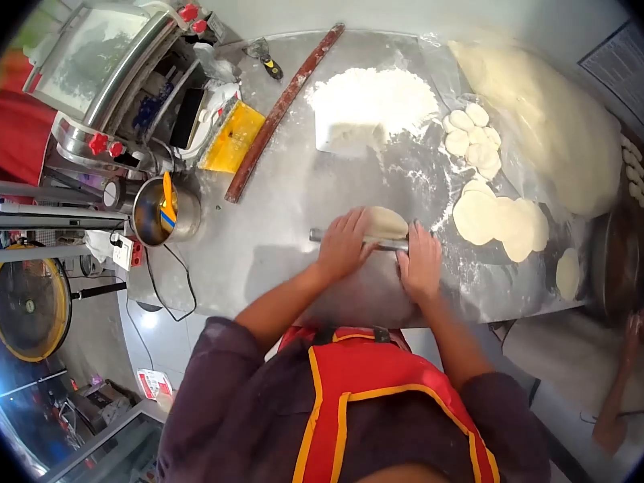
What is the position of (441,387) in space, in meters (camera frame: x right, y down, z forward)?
(0.124, 0.154, 0.204)

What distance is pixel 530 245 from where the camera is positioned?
1.513ft

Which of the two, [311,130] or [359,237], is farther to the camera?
[311,130]

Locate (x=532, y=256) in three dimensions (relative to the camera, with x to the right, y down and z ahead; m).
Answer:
(0.544, 0.038, 0.467)

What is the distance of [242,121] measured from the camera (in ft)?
1.680

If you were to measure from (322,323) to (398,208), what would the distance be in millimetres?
293

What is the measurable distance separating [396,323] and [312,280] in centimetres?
24.5

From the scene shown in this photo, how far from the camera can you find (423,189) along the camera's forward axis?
0.499 m

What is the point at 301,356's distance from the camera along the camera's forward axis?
0.961ft

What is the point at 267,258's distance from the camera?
52.0 centimetres

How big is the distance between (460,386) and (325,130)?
1.861 ft

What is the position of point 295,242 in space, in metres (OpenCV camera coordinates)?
(-0.058, 0.002, 0.533)

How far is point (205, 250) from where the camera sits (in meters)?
0.550

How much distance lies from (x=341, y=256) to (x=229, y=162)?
329 mm

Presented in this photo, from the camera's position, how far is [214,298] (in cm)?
54.7

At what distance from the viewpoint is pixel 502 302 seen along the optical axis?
483mm

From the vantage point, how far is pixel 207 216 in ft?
1.809

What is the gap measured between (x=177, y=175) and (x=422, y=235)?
588 mm

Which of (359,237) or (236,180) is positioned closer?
(359,237)

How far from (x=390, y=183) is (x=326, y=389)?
1.388ft
